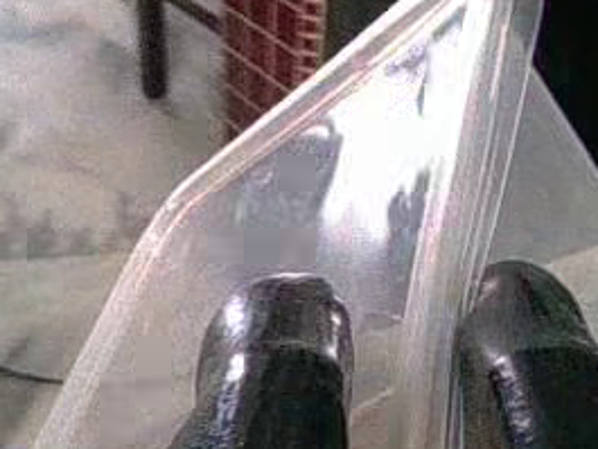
I wonder if the spot at pixel [538, 373] is further away from the camera than the spot at pixel [405, 14]. Reply YES or NO.

NO

Say the depth of the spot at pixel [416, 312]. I need it in mm. A rough figure will do.

98 mm

How far off is the spot at pixel [19, 188] from whoever took this picture? I need it in mm. A rough figure will do.

1324 mm

Out of the spot at pixel [143, 278] and the spot at pixel [553, 427], which one is the farther away?

The spot at pixel [143, 278]

Estimate the camera's range to the spot at pixel [405, 68]. I need it in mm. A rough figure will do.

133 mm

What's the length of the vector from the spot at pixel [553, 427] to the spot at pixel [405, 14]? I need it in mm. A rough figure will do.

77 mm

